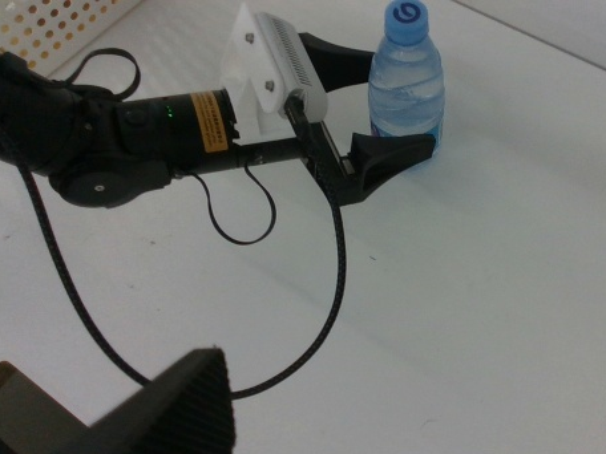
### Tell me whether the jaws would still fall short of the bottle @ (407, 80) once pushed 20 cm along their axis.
yes

